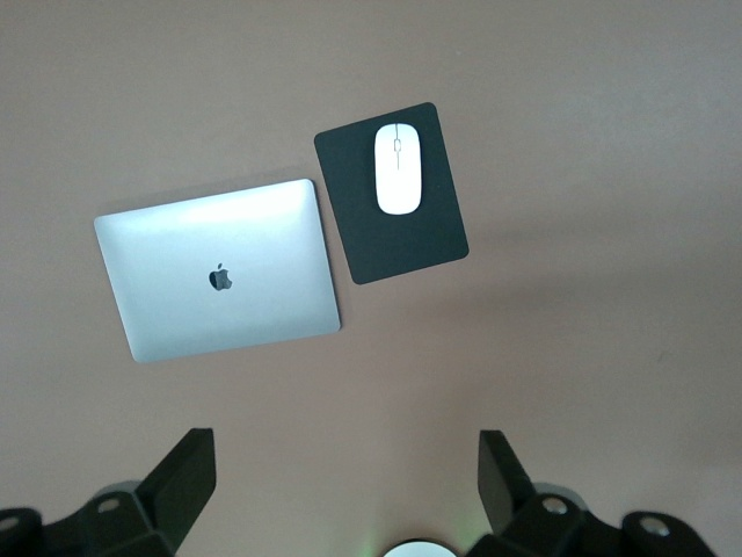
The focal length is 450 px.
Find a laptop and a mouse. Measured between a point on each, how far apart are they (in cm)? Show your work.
Laptop: pixel (225, 272), depth ≈ 61.7 cm
Mouse: pixel (398, 139), depth ≈ 56.2 cm
Gap across the image ≈ 28.6 cm
Depth gap = 61.7 − 56.2 = 5.5 cm
Total distance = √(gap across the image² + depth gap²) = √(28.6² + 5.5²) = 29.1 cm
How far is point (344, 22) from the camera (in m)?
0.561
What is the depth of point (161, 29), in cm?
56.4
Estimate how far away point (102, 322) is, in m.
0.640
